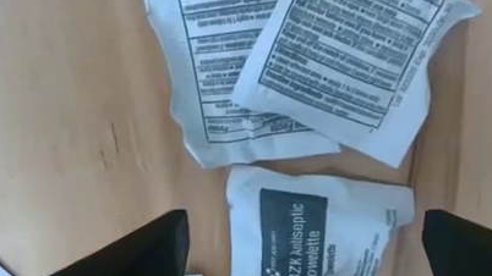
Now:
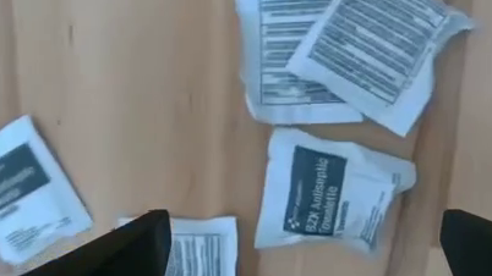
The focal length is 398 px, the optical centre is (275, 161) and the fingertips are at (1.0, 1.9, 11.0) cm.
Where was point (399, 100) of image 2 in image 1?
[386, 121]
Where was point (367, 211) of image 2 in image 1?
[359, 254]
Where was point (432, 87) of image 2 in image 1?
[428, 101]
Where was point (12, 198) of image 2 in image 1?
out of view
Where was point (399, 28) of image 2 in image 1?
[378, 31]
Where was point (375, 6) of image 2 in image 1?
[341, 4]
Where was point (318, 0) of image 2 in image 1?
out of view
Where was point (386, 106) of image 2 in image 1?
[369, 132]
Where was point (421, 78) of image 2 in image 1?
[414, 92]
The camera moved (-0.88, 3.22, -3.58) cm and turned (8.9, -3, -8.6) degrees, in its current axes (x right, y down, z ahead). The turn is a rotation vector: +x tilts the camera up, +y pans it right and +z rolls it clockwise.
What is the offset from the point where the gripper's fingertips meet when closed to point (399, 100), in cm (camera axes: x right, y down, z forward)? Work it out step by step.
Match in image 1: (386, 121)
Lens distortion: small
Without the rotation = (386, 121) rotated by (-8.9, 3, 8.6) degrees = (409, 202)
Parallax in y = 202 - 100 = 102 px
Pixels from centre = 202 - 161 = 41 px
Depth = (focal length * move down - pixels from centre * move ahead) / parallax = (398 * 3.22 - 41 * (-3.58)) / 102 = (1281.56 - (-146.78)) / 102 = 1428.34 / 102 = 14.0 cm
Right of the camera = (x - centre x) * depth / focal length = (399 - 275) * 14.0 / 398 = 4.4 cm
Down from the camera = (y - centre y) * depth / focal length = (100 - 161) * 14.0 / 398 = -2.1 cm
From the fingertips = (right, down, depth) - fingertips = (4.4, -2.1, 14.0) - (1.0, 1.9, 11.0) = (3.4, -4.0, 3.0) cm
Between the fingers? no
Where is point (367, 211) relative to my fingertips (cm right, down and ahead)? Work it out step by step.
Match in image 1: (359, 254)
Lens distortion: small
Without the rotation = (359, 254) rotated by (-8.9, 3, 8.6) degrees = (365, 338)
Parallax in y = 338 - 211 = 127 px
Pixels from centre = 338 - 161 = 177 px
Depth = (focal length * move down - pixels from centre * move ahead) / parallax = (398 * 3.22 - 177 * (-3.58)) / 127 = (1281.56 - (-633.66)) / 127 = 1915.22 / 127 = 15.1 cm
Right of the camera = (x - centre x) * depth / focal length = (367 - 275) * 15.1 / 398 = 3.5 cm
Down from the camera = (y - centre y) * depth / focal length = (211 - 161) * 15.1 / 398 = 1.9 cm
From the fingertips = (right, down, depth) - fingertips = (3.5, 1.9, 15.1) - (1.0, 1.9, 11.0) = (2.5, 0.0, 4.1) cm
Between the fingers? no
